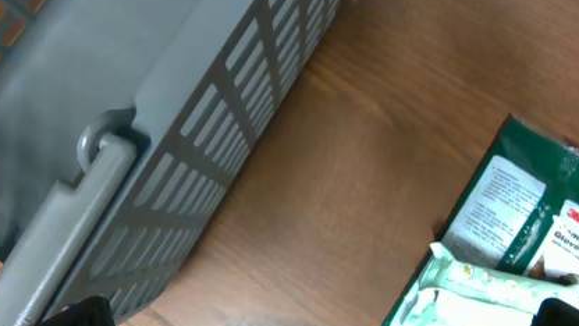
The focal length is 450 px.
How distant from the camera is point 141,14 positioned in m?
0.427

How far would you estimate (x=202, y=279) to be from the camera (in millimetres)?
396

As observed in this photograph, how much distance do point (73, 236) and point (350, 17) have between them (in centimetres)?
35.8

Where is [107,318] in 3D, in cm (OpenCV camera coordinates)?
(-4.0, 3.4, 10.2)

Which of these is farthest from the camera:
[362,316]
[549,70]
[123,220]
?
[549,70]

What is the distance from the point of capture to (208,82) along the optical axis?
149 mm

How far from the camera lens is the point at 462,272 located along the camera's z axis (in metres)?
0.336

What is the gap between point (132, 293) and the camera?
0.857ft

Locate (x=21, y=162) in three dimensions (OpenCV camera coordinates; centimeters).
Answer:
(-23.4, -0.1, 41.0)

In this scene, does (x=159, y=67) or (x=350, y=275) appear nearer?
(x=159, y=67)

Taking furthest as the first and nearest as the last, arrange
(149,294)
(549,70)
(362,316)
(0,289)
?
(549,70) → (362,316) → (149,294) → (0,289)

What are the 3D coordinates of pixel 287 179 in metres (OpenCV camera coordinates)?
(-0.001, 0.014, 0.406)

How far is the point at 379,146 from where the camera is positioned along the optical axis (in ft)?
1.326

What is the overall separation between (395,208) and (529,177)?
0.117 m

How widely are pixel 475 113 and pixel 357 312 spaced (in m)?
0.206

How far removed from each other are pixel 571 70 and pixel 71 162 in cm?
46.0

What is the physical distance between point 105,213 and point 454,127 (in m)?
0.331

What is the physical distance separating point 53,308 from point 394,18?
0.381 metres

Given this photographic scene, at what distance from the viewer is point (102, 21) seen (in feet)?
1.409

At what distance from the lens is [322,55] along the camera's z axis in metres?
0.427

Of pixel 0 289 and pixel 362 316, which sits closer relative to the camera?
pixel 0 289

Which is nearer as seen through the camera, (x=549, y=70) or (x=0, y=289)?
(x=0, y=289)

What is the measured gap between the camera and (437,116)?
1.329 feet
